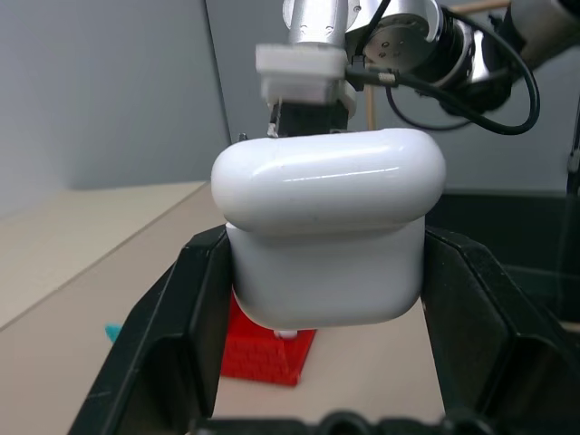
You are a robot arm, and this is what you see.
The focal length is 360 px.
* **depth of the white case at (326, 237):** 0.08 metres
* **pixel (486, 95) camera range:** 0.31 metres
* **farther from camera (pixel (94, 262) vs pixel (379, 183)):** pixel (94, 262)
